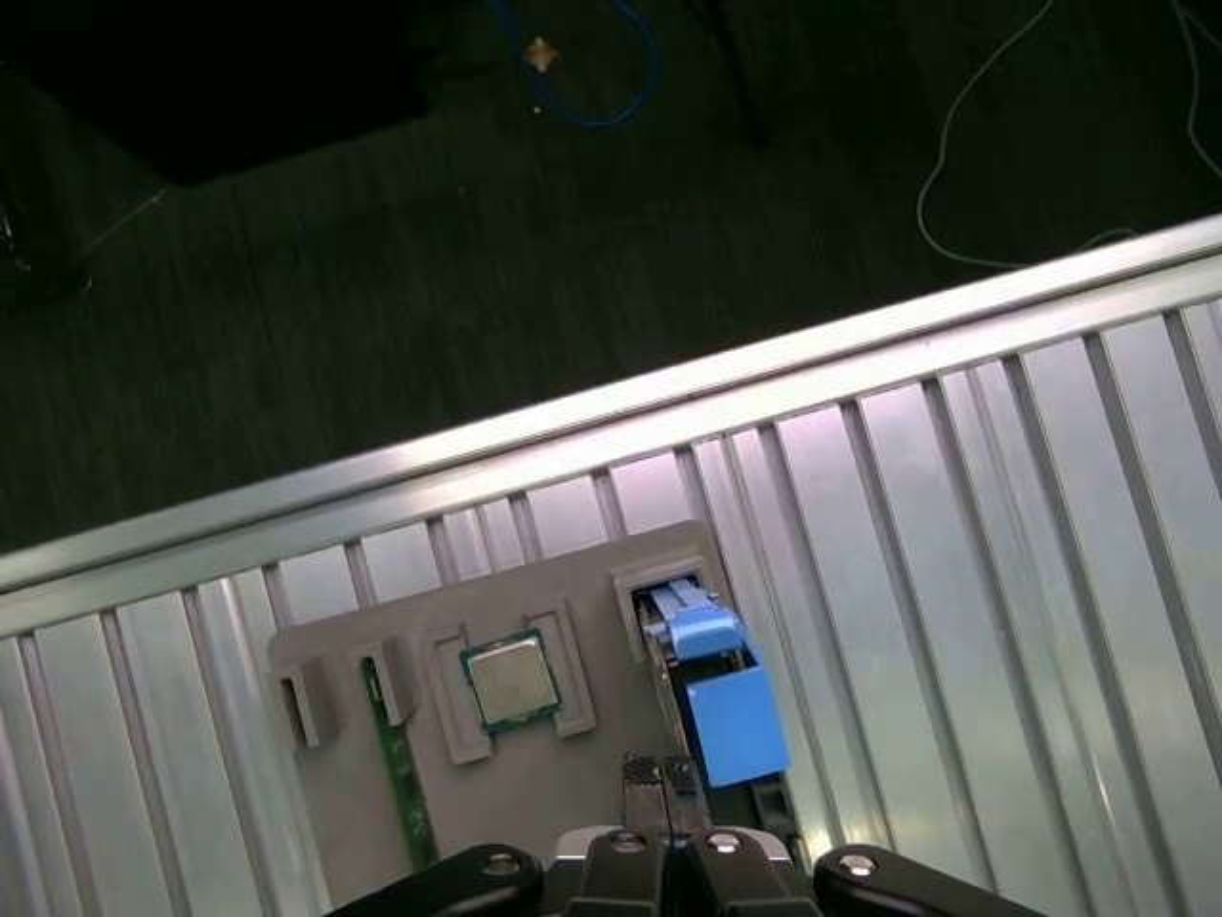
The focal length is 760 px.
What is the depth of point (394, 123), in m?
1.17
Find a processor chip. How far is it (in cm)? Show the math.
Location: (510, 679)
Edges: (498, 640), (524, 722)
Apparent size = sqrt((524 - 498)^2 + (722 - 640)^2) = 86 px
True size ≈ 3.7 cm
Depth = focal length * true size / apparent size = 760 * 3.7 / 86 = 32.7 cm
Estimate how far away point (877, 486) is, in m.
0.35
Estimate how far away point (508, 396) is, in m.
1.14
